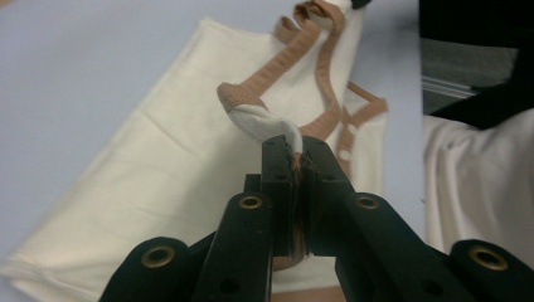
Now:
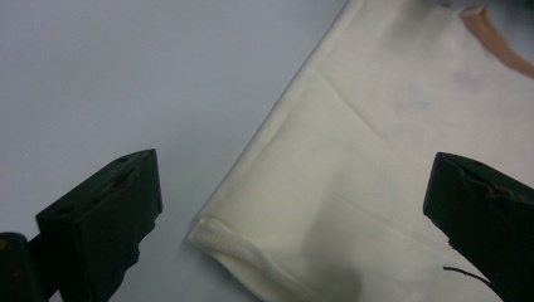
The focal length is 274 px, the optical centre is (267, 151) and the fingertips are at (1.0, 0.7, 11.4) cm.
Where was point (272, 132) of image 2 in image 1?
[90, 172]
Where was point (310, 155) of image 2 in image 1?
[119, 182]
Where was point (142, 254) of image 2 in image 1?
out of view
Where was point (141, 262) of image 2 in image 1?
out of view
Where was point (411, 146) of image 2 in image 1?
[213, 153]
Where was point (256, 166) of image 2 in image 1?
[67, 203]
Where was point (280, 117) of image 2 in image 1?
[100, 158]
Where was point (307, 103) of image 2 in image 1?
[127, 141]
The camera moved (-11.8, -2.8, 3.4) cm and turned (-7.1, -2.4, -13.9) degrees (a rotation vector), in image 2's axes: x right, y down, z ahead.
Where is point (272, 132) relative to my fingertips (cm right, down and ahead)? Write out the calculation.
In image 1: (90, 172)
Lens distortion: small
Without the rotation = (90, 172) rotated by (7.1, 2.4, 13.9) degrees = (109, 97)
Parallax in x = 109 − 272 = -163 px
Pixels from centre = 109 − 267 = -158 px
Depth = (focal length × move right − pixels from centre × move ahead) ÷ parallax = (274 × (-11.8) − (-158) × 3.4) ÷ (-163) = (-3233.2 − (-537.2)) ÷ (-163) = -2696 ÷ (-163) = 16.5 cm
Right of the camera = (x − centre x) × depth ÷ focal length = (272 − 267) × 16.5 ÷ 274 = 0.3 cm
Down from the camera = (y − centre y) × depth ÷ focal length = (132 − 151) × 16.5 ÷ 274 = -1.1 cm
From the fingertips = (right, down, depth) − fingertips = (0.3, -1.1, 16.5) − (1.0, 0.7, 11.4) = (-0.7, -1.8, 5.1) cm
Between the fingers? no
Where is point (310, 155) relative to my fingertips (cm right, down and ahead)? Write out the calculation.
In image 1: (119, 182)
Lens distortion: small
Without the rotation = (119, 182) rotated by (7.1, 2.4, 13.9) degrees = (134, 114)
Parallax in x = 134 − 310 = -176 px
Pixels from centre = 134 − 267 = -133 px
Depth = (focal length × move right − pixels from centre × move ahead) ÷ parallax = (274 × (-11.8) − (-133) × 3.4) ÷ (-176) = (-3233.2 − (-452.2)) ÷ (-176) = -2781 ÷ (-176) = 15.8 cm
Right of the camera = (x − centre x) × depth ÷ focal length = (310 − 267) × 15.8 ÷ 274 = 2.5 cm
Down from the camera = (y − centre y) × depth ÷ focal length = (155 − 151) × 15.8 ÷ 274 = 0.2 cm
From the fingertips = (right, down, depth) − fingertips = (2.5, 0.2, 15.8) − (1.0, 0.7, 11.4) = (1.5, -0.5, 4.4) cm
Between the fingers? no
